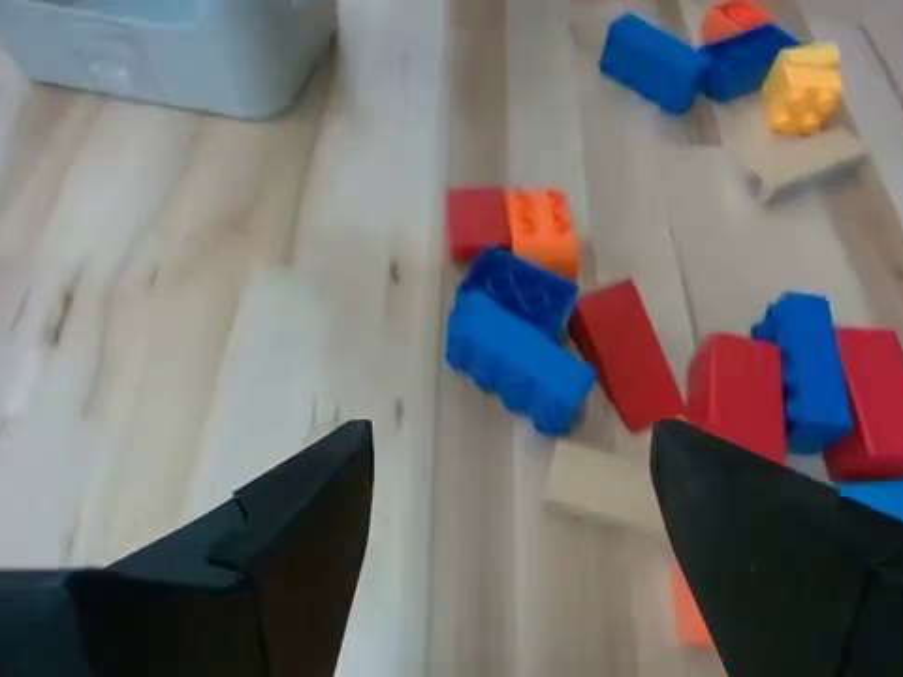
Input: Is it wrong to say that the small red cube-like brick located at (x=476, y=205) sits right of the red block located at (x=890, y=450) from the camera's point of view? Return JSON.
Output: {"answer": "yes"}
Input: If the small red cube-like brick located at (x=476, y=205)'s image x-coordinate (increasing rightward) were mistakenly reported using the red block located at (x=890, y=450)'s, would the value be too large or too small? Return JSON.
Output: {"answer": "too large"}
